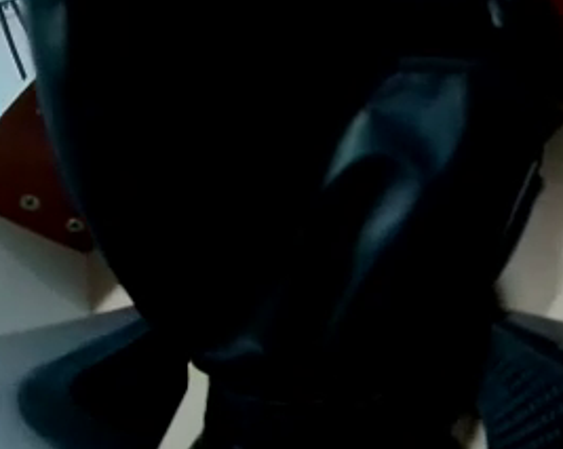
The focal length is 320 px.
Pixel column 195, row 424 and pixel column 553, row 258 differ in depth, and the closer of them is pixel column 553, row 258.
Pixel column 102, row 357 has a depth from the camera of 3.4 inches.
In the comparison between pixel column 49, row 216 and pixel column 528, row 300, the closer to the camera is pixel column 528, row 300.
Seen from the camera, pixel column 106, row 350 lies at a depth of 3.5 inches.
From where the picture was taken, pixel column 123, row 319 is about 4.2 inches away.
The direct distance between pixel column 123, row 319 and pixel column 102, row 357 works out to 0.9 inches.
